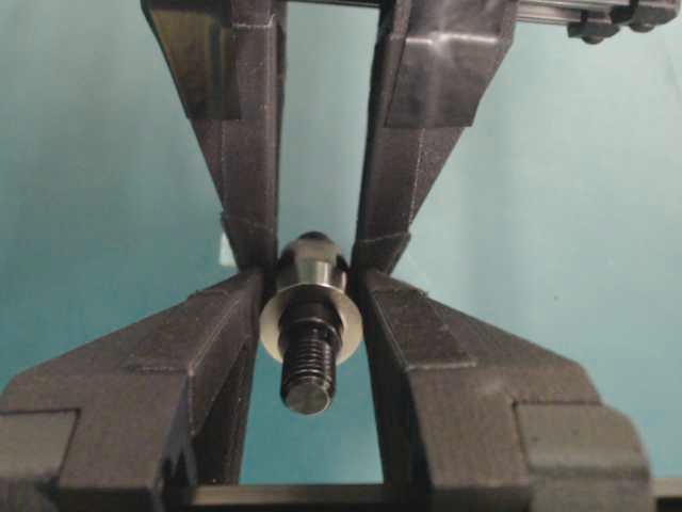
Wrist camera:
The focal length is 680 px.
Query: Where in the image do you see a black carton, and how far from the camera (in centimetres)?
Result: not in frame
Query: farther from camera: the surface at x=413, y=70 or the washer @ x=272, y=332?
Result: washer @ x=272, y=332
